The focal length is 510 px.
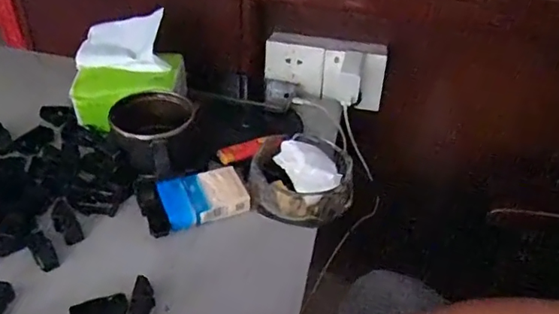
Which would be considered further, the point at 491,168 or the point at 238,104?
the point at 491,168

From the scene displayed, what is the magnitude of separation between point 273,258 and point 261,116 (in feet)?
0.762

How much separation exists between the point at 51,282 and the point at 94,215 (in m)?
0.086

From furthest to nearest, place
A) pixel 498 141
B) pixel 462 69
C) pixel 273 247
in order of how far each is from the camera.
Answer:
pixel 498 141 > pixel 462 69 > pixel 273 247

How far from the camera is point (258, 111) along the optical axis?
0.701m

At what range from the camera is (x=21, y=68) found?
809 millimetres

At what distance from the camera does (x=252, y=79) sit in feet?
2.536

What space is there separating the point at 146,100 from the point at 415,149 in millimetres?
418

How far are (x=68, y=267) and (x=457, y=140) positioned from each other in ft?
1.839

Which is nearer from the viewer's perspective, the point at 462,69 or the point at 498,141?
the point at 462,69

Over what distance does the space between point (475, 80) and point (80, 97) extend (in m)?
0.513

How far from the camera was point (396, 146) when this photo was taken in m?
0.808

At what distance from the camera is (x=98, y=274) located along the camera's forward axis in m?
0.493

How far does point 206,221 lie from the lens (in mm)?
539

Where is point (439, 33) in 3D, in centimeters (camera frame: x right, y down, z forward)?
(20.2, -15.5, 64.5)

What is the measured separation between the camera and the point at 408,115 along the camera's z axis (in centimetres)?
77.0

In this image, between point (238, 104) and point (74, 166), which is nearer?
point (74, 166)

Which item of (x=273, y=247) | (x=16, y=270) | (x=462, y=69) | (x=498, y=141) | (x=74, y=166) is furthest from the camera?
(x=498, y=141)

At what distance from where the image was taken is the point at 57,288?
0.468 metres

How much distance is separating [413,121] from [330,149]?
231 mm

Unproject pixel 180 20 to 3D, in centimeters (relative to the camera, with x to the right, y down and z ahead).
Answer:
(-14.3, -19.7, 74.2)

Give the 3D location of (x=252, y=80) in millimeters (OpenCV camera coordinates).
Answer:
(-41, -115, 774)

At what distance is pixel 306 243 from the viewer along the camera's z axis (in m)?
0.541
